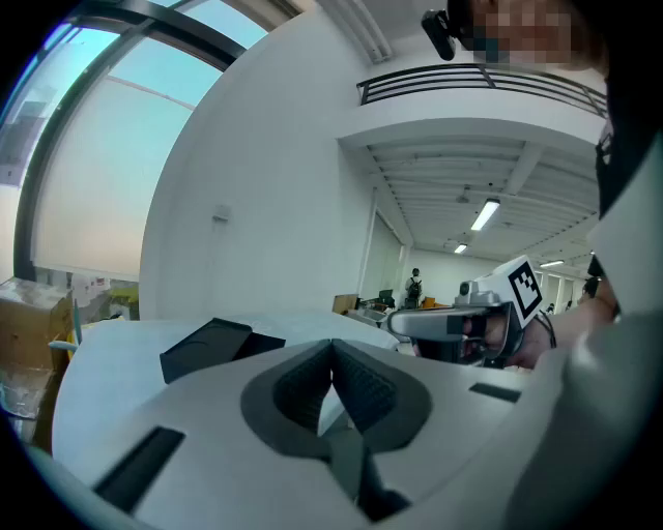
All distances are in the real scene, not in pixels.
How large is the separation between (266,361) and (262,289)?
3.529 feet

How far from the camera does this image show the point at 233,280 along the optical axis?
85.8 centimetres

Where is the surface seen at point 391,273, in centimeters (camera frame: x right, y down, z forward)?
(173.3, 29.2, 441.8)

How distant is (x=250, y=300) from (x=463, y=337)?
109.9 centimetres

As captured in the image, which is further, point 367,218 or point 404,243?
point 404,243

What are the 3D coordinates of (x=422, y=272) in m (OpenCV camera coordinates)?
(3.007, 0.297, 4.796)

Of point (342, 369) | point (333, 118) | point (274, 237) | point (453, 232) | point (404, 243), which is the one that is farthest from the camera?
point (404, 243)

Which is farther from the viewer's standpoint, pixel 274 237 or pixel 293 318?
pixel 274 237

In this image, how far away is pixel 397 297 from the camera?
484.9 centimetres

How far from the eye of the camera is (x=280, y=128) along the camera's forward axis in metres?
0.899

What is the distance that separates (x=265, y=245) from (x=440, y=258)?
548.2cm

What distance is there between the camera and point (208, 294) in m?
0.738

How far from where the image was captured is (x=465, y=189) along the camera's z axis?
179.6 centimetres

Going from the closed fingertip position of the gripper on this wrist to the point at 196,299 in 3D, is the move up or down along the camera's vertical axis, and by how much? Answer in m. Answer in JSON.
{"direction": "down", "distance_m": 0.142}

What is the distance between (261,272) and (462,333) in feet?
3.558

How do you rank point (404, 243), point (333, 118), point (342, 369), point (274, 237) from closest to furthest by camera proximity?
1. point (342, 369)
2. point (274, 237)
3. point (333, 118)
4. point (404, 243)

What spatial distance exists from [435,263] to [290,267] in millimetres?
5142

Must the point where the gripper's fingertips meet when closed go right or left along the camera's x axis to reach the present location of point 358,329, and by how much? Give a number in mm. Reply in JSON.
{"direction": "right", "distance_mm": 138}

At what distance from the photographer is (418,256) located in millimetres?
4954

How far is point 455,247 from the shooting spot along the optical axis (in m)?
4.240

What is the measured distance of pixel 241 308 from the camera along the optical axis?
919 mm

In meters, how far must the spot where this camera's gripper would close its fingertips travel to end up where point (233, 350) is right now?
0.367

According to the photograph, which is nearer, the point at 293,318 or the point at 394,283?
the point at 293,318

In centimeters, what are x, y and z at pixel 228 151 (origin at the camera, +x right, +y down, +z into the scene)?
(-59.0, -64.2, 68.0)

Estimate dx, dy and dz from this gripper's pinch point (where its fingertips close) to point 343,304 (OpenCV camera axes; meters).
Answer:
(0.138, 0.473, 1.851)

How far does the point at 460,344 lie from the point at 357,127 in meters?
1.848

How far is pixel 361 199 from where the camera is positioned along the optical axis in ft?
6.732
